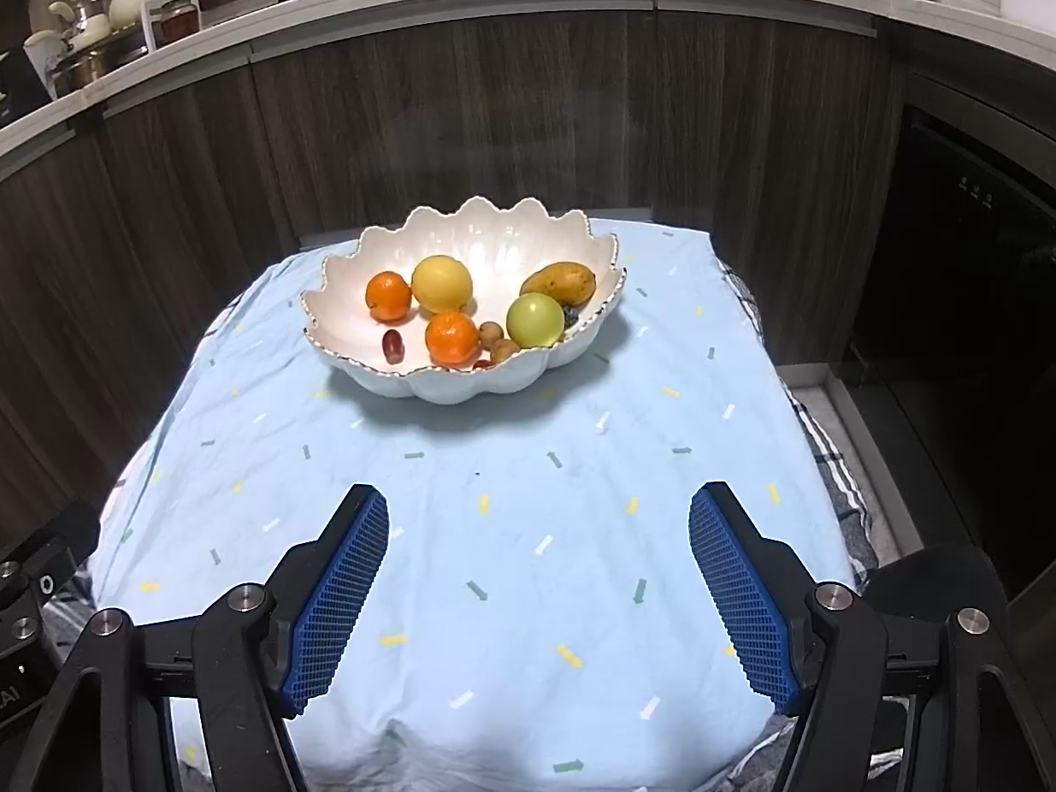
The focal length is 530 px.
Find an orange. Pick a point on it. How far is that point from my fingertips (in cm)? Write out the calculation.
Where the fingertips would meet: at (541, 496), depth ≈ 12.9 cm
Orange: at (451, 334), depth ≈ 42.9 cm
Forward = object depth - fingertip depth = 42.9 - 12.9 = 30.0 cm
Right of the fingertips ≈ -7.1 cm
Down from the fingertips ≈ -5.0 cm
Distance = √(forward² + right² + down²) = √(30.0² + (-7.1)² + (-5.0)²) = 31.2 cm
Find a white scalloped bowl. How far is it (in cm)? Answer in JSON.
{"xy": [504, 245], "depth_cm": 55.2}
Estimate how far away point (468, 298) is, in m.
0.481
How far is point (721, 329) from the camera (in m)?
0.451
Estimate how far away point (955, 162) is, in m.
0.516
